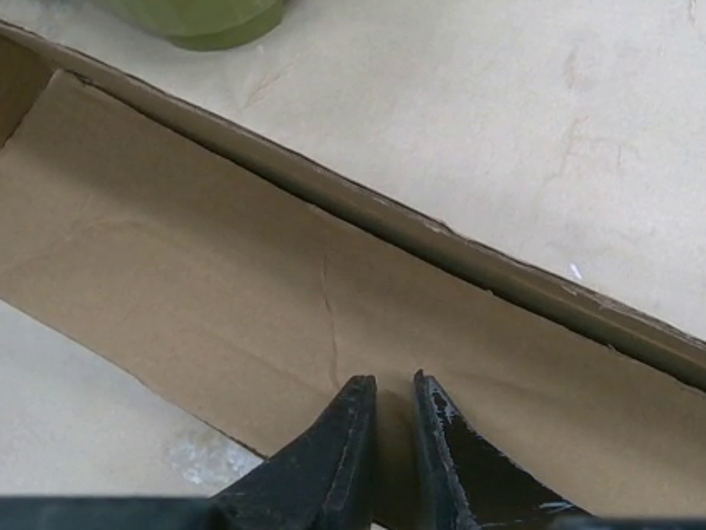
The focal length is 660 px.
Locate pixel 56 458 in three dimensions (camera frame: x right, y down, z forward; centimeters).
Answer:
(-14.9, 9.8, 33.4)

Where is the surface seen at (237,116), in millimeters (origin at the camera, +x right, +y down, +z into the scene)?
(-64, -82, 378)

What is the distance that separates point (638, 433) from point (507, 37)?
28.9 cm

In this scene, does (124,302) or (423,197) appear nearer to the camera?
(124,302)

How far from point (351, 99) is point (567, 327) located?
252 mm

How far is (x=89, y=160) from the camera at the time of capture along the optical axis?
0.558 feet

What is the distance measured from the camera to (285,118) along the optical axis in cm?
37.5

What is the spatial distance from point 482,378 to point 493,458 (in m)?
0.055

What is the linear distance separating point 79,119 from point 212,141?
0.035m

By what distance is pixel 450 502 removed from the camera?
0.077 metres

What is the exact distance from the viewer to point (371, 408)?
13.2cm

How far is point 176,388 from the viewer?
0.154 meters

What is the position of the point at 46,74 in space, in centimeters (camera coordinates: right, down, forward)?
(-7.7, -4.8, 17.3)

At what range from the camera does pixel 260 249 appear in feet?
0.528

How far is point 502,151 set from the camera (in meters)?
0.356

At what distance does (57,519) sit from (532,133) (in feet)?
1.157

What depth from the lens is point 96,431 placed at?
1.103 ft

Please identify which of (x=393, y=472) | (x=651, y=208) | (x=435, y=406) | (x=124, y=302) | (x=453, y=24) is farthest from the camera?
(x=453, y=24)

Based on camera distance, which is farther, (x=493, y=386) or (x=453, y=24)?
(x=453, y=24)

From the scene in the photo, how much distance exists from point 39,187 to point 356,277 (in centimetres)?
8.3

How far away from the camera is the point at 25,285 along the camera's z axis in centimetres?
16.5

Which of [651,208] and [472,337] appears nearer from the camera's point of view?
[472,337]

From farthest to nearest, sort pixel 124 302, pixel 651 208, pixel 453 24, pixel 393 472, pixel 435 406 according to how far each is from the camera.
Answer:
pixel 453 24 → pixel 651 208 → pixel 124 302 → pixel 393 472 → pixel 435 406
